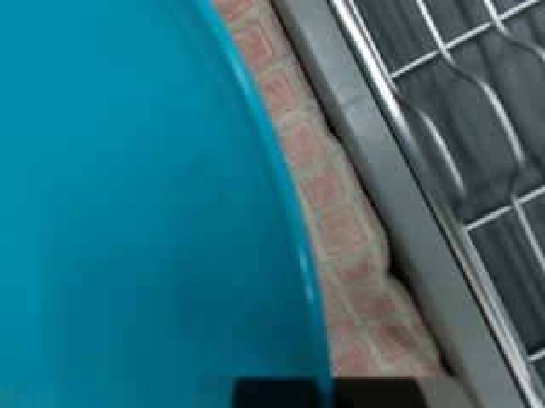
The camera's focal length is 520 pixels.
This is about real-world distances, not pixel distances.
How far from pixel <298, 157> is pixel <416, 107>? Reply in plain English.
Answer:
My estimate is 0.098 m.
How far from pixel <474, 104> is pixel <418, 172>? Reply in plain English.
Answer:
My estimate is 0.110 m.
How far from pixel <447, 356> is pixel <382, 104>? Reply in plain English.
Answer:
My estimate is 0.118 m.
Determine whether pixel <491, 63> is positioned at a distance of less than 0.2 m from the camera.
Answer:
no
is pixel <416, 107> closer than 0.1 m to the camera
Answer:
no
